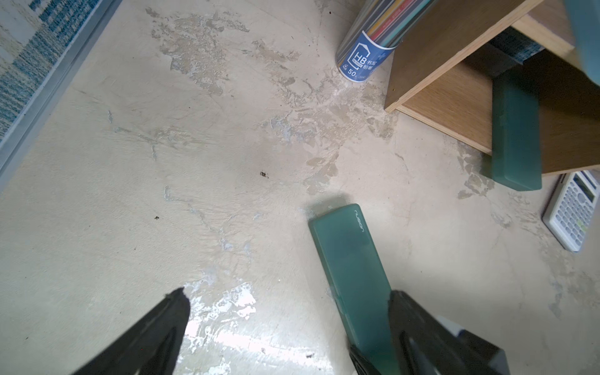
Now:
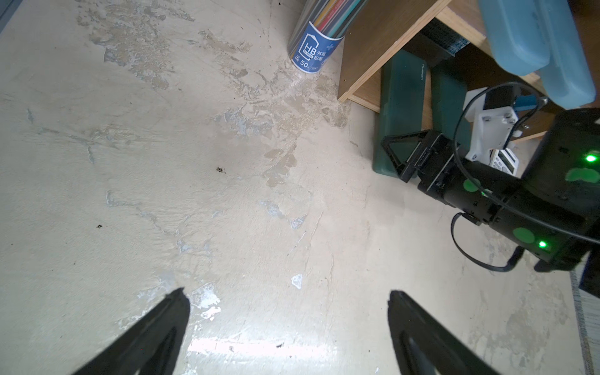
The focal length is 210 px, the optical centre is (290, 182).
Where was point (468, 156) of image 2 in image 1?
moved
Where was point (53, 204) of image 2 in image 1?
[122, 194]
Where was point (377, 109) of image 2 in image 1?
[427, 121]
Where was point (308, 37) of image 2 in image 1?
[360, 46]
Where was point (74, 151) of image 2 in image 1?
[141, 149]
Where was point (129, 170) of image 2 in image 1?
[184, 168]
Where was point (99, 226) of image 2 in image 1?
[157, 217]
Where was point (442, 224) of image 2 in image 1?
[496, 252]
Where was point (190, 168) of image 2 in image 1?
[236, 170]
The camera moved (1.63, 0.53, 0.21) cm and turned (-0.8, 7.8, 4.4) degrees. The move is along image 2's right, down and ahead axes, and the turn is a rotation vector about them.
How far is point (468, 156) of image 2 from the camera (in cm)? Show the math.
Match in image 1: it moved, so can't triangulate
Estimated depth ≈ 26.7 cm
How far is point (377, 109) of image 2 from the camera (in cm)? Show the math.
Match in image 1: (427, 121)
Lens distortion: small
Corrected for the turn = (427, 121) rotated by (0.8, -7.8, -4.4) degrees = (385, 114)
Parallax in x = 385 − 377 = 8 px, too small to triangulate
Estimated depth ≈ 36.6 cm
